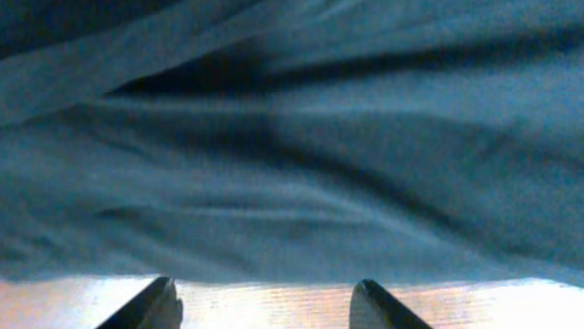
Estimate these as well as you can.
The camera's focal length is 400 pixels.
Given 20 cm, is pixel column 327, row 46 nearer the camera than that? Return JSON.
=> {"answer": true}
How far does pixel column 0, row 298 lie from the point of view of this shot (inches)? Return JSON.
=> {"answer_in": 10.3}
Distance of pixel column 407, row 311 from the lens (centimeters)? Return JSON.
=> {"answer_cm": 7.7}
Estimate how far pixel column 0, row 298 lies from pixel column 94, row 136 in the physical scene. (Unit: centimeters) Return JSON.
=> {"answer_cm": 18.3}
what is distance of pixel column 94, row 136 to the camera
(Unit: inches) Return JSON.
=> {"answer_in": 6.6}
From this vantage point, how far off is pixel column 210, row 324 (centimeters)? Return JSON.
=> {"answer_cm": 21.1}
